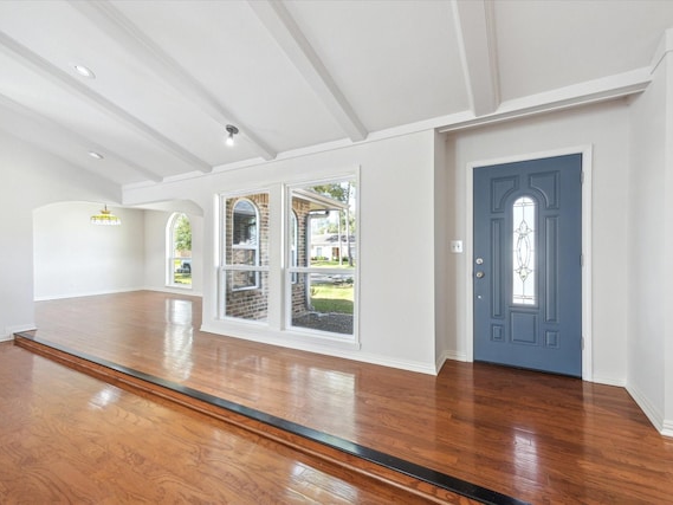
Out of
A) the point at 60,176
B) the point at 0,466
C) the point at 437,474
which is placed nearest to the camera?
the point at 437,474

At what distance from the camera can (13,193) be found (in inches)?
177

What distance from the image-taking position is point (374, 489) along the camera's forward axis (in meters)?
1.56

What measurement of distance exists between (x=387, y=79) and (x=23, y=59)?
10.8 ft

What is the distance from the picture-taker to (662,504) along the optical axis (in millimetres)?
1337

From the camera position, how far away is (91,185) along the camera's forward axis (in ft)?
17.6

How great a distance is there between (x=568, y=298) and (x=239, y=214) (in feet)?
13.5

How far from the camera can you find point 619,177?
2456 millimetres

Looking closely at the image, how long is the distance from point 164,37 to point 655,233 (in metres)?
3.90

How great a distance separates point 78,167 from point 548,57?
6.53 metres

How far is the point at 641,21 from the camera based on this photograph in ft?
5.82

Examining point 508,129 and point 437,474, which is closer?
point 437,474

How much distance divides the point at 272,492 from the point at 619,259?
313 centimetres

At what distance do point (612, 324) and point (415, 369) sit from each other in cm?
175

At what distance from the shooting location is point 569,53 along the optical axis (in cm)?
203

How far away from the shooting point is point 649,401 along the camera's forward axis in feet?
6.64

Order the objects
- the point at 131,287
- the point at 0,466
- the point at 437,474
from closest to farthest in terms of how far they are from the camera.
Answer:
the point at 437,474, the point at 0,466, the point at 131,287

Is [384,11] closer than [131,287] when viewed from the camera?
Yes

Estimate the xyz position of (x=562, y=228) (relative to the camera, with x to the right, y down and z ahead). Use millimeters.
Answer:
(2107, -219, 2689)

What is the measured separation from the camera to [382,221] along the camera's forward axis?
312 cm

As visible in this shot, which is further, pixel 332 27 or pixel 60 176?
pixel 60 176

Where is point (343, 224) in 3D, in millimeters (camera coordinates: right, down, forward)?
(97, -330, 3520)

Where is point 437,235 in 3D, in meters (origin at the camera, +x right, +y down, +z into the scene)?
(0.99, -0.16, 2.90)
